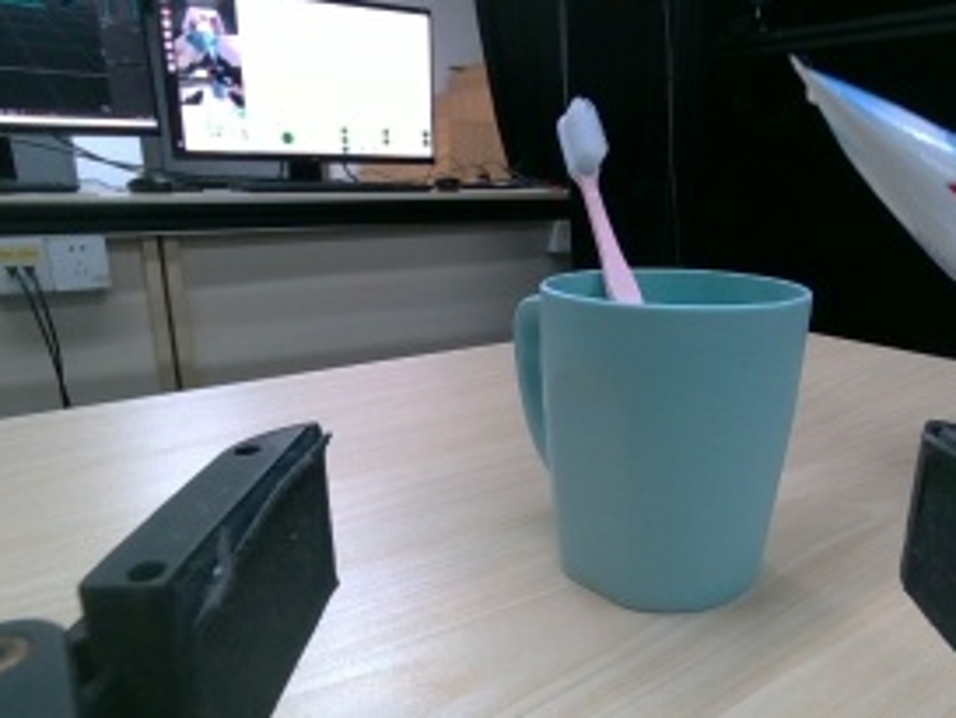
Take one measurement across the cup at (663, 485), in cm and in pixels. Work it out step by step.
True size ~ 12.4 cm
Edges: (663, 271), (663, 611)
Size in pixels = 611 - 271 = 340 px
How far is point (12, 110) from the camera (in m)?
1.422
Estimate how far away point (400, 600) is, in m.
0.253
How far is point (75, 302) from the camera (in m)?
1.263
